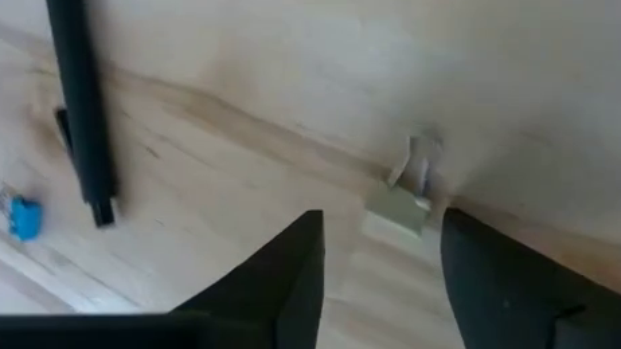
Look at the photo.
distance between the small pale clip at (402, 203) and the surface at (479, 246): 1.3 inches
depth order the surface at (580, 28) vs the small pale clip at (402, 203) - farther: the small pale clip at (402, 203)
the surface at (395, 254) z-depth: 4.6 inches
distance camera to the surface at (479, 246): 3.2 inches
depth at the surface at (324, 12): 4.5 inches
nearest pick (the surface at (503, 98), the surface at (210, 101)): the surface at (503, 98)
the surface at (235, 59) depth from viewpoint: 5.0 inches
